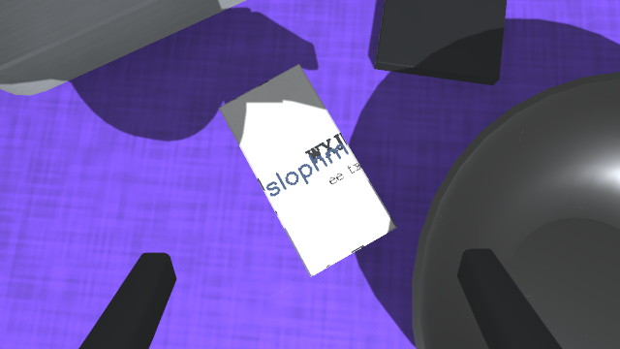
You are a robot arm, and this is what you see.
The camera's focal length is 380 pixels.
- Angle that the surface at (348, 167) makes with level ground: 0°
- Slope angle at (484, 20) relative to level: 0°
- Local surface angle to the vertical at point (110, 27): 1°
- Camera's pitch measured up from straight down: 10°
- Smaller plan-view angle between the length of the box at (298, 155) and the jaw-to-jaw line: 61°
